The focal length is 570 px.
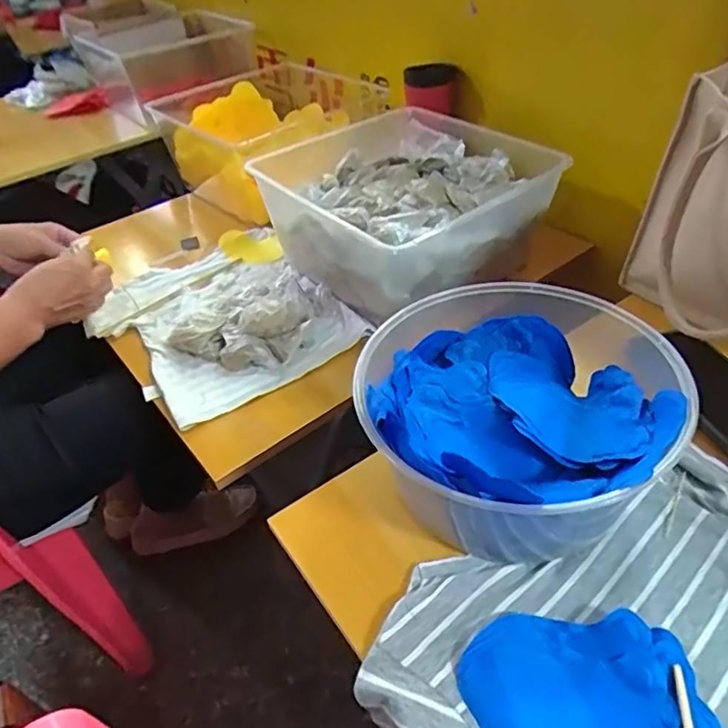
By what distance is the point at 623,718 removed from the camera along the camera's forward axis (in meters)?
0.320

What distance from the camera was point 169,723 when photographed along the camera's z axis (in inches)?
33.68

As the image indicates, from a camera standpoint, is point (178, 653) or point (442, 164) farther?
point (178, 653)

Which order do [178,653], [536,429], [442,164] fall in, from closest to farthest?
[536,429], [442,164], [178,653]

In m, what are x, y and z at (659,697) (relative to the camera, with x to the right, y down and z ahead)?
(0.167, 0.189, 0.323)

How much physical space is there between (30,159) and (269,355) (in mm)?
850

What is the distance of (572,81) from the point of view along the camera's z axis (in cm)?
87.1

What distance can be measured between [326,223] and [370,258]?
65mm

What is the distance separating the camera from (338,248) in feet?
2.139

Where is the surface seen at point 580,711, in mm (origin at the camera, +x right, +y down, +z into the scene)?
(124, 198, 326)

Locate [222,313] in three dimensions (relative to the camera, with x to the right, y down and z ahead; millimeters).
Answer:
(-176, -63, 706)

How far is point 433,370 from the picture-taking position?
0.483m

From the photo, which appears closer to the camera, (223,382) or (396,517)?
(396,517)

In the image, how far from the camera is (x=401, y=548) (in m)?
0.437

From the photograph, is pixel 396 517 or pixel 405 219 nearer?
pixel 396 517

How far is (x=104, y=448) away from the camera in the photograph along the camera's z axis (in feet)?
2.157

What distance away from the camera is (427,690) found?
34.7 centimetres

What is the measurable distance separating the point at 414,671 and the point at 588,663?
0.341ft

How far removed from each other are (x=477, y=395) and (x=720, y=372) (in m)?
0.277

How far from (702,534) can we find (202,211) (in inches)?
34.88

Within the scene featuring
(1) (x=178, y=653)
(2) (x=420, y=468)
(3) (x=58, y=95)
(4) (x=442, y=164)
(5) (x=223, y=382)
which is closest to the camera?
(2) (x=420, y=468)

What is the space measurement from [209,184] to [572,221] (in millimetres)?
640

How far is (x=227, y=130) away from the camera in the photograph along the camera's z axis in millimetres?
1084
